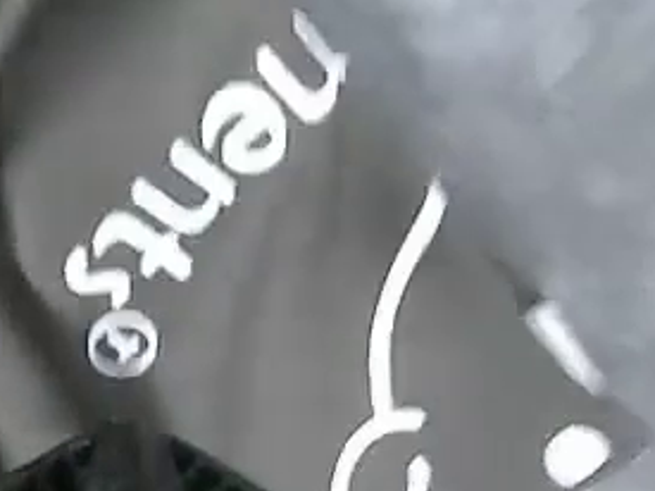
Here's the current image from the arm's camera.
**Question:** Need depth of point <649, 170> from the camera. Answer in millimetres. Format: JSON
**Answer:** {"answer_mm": 198}

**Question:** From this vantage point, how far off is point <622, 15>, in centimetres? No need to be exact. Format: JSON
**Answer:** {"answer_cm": 19}

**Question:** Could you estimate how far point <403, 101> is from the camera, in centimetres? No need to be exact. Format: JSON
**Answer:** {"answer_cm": 19}

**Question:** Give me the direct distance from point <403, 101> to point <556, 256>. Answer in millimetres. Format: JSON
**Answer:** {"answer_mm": 41}

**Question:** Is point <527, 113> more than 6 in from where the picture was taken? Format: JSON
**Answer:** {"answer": true}

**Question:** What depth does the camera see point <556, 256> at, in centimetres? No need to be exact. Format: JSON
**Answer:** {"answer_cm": 20}

